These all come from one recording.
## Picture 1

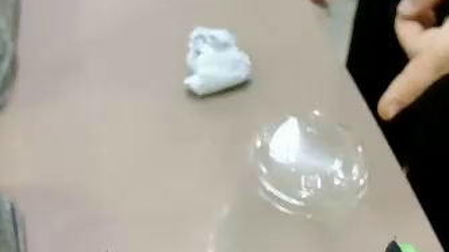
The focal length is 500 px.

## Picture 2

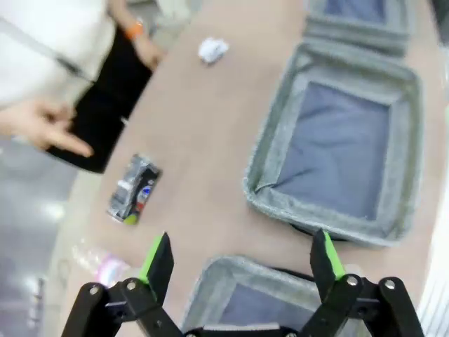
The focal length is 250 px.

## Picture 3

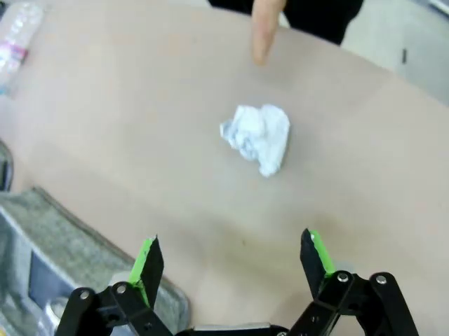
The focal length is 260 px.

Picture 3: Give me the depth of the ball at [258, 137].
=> 19.8 centimeters
